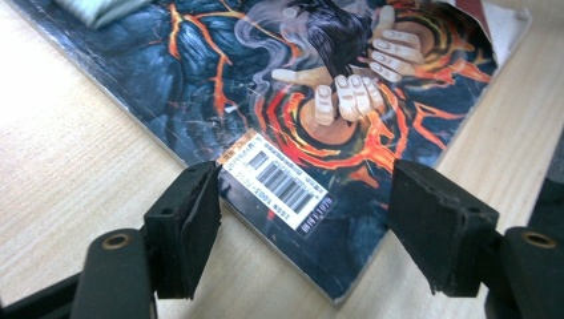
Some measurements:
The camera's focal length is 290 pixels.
The camera is separated from the barcode sticker @ column 280, row 180 by 0.115 metres.
The estimated distance from the point at column 258, row 201 to the barcode sticker @ column 280, row 180 is 0.012 metres.
Looking at the point at column 475, row 117 and the point at column 15, row 121, the camera sits closer to the point at column 15, row 121.
